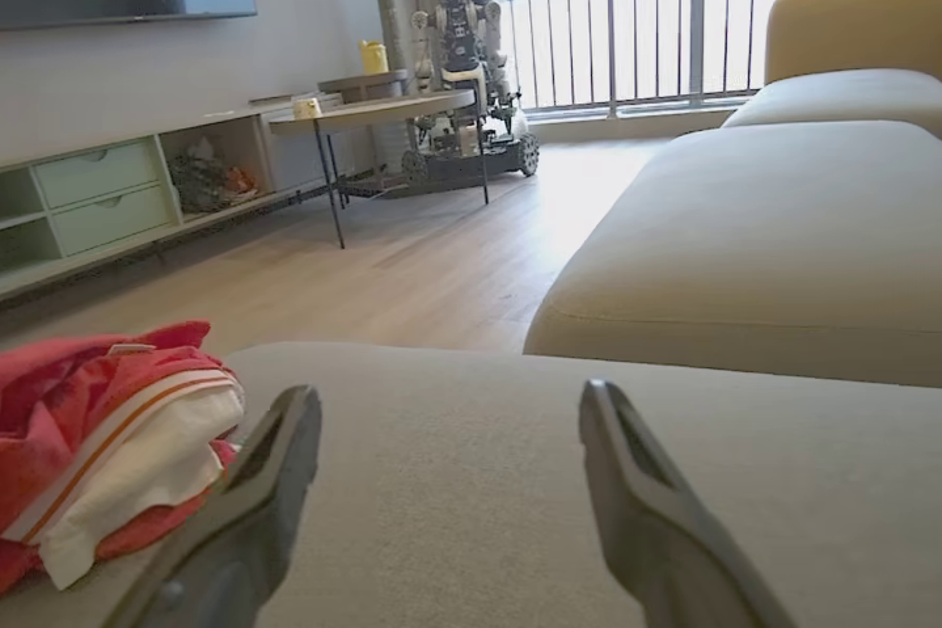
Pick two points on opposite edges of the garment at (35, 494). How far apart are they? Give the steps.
Real size ≈ 11.9 cm
Endpoints: (1, 355), (60, 590)
Apparent size = sqrt((60 - 1)^2 + (590 - 355)^2) = 242 px
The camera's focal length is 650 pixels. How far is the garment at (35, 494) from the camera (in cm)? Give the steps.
Distance = focal length * real size / apparent size = 650 * 11.9 / 242 = 32.0 cm
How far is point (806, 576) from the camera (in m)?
0.26
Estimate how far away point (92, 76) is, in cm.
219.7
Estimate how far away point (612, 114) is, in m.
3.38
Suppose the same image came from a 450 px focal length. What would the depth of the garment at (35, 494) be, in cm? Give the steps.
Distance = focal length * real size / apparent size = 450 * 11.9 / 242 = 22.1 cm
